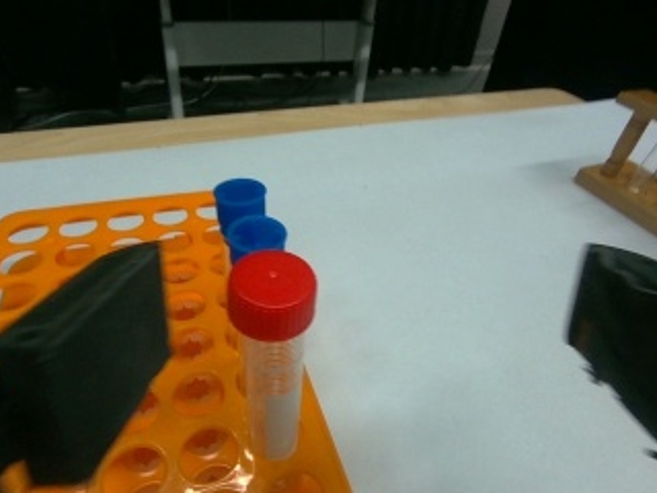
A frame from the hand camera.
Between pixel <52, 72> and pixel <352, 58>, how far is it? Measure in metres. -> A straight line from pixel <352, 58> to pixel <52, 72> would be 1.13 m long.
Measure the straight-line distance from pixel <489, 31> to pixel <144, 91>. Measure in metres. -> The 3D distance between pixel <489, 31> and pixel <144, 91> comes to 1.89 m.
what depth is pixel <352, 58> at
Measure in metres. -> Pixel <352, 58> appears at a camera distance of 1.85 m.
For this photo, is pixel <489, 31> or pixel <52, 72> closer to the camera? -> Of pixel <489, 31> and pixel <52, 72>, the camera is closer to pixel <52, 72>.
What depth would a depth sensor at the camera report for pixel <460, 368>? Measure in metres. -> As far as I can tell, pixel <460, 368> is 0.24 m from the camera.
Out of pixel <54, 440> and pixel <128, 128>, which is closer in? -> Checking pixel <54, 440> against pixel <128, 128>, the one with less depth is pixel <54, 440>.
